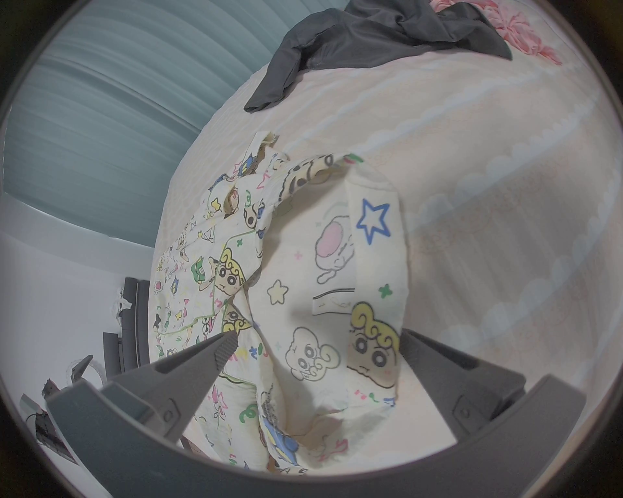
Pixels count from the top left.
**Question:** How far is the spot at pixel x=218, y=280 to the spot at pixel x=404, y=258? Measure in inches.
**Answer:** Roughly 6.8 in.

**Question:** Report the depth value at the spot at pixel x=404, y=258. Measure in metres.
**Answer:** Roughly 0.090 m.

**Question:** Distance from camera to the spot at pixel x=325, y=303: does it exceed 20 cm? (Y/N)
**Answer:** N.

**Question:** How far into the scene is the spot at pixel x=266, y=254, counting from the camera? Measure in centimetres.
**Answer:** Roughly 14.6 cm.

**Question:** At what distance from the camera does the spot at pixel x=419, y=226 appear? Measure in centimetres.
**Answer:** Roughly 9.3 cm.

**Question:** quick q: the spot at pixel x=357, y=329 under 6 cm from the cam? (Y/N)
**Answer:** N.

